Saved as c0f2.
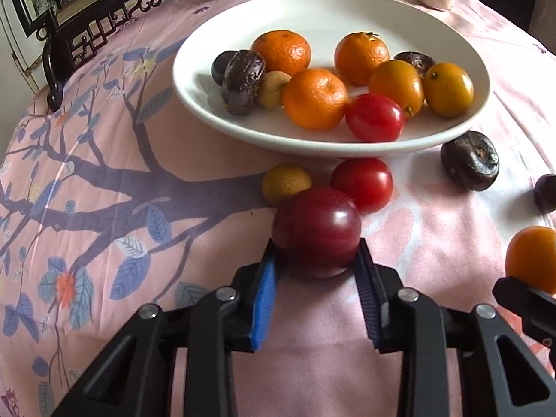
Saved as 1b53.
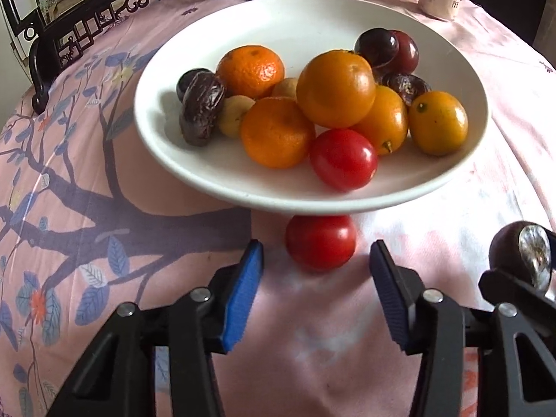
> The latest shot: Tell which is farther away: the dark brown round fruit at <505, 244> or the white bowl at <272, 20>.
The white bowl is further away.
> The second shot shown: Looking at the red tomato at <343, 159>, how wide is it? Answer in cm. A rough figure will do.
Something like 3 cm.
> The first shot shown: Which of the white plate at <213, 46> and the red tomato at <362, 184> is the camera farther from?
The white plate is farther.
